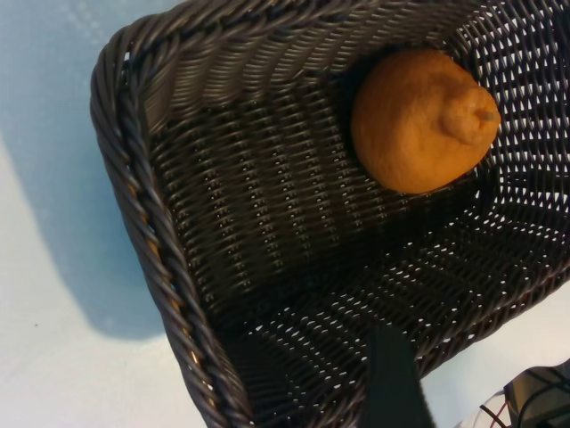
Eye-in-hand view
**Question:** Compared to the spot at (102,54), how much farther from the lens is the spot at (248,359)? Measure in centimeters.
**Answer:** The spot at (248,359) is 9.0 cm farther back.

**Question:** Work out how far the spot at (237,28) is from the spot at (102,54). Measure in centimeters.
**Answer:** Approximately 5.2 cm.

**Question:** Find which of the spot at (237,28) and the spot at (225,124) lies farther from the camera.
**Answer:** the spot at (225,124)

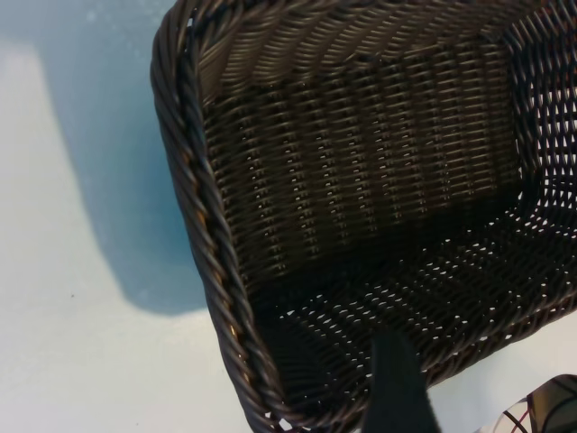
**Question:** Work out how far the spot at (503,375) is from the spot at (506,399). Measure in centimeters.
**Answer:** Approximately 2.6 cm.

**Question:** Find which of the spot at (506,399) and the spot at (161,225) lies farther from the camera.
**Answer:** the spot at (506,399)

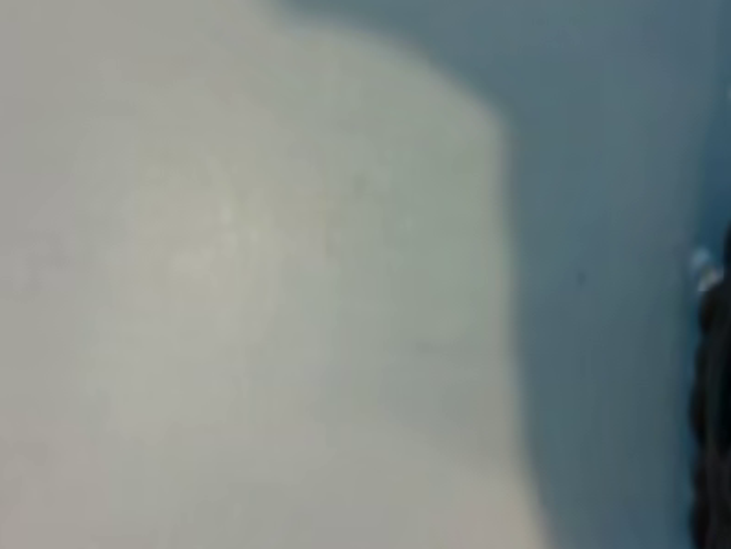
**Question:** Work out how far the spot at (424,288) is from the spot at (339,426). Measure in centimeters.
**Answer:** Approximately 2.5 cm.

